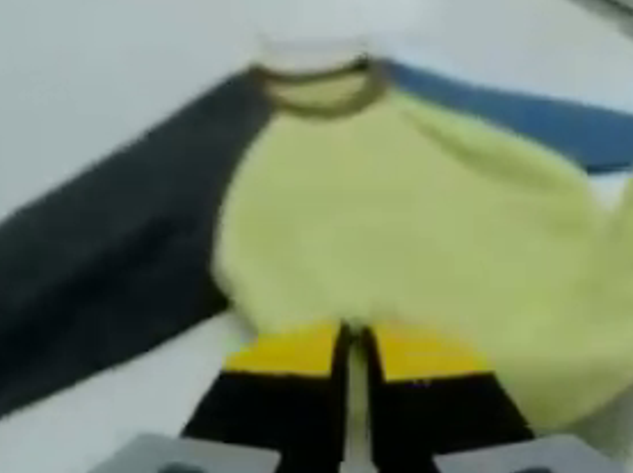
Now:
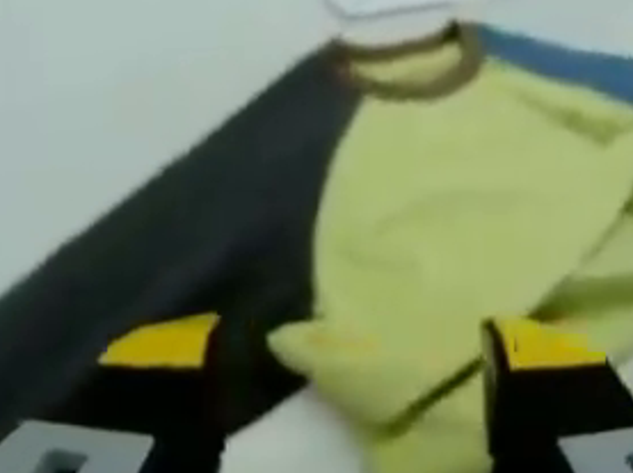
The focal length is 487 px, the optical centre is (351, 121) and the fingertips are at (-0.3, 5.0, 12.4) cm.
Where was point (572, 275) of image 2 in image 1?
[454, 286]
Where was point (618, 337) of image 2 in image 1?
[502, 347]
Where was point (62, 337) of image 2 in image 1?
out of view
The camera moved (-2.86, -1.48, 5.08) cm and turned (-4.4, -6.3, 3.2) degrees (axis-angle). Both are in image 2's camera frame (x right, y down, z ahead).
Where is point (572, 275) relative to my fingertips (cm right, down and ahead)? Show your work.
In image 1: (454, 286)
Lens distortion: too large to triangulate
Depth ≈ 20.7 cm
Right of the camera ≈ 10.6 cm
Down from the camera ≈ 7.4 cm
Offset = (right, down, depth) - fingertips = (10.6, 7.4, 20.7) - (-0.3, 5.0, 12.4) = (10.9, 2.4, 8.3) cm
Between the fingers? no
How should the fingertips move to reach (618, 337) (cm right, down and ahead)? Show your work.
In image 1: (502, 347)
Lens distortion: too large to triangulate
Depth ≈ 19.4 cm
Right of the camera ≈ 13.0 cm
Down from the camera ≈ 10.5 cm
Offset = (right, down, depth) - fingertips = (13.0, 10.5, 19.4) - (-0.3, 5.0, 12.4) = (13.3, 5.5, 7.0) cm
Between the fingers? no
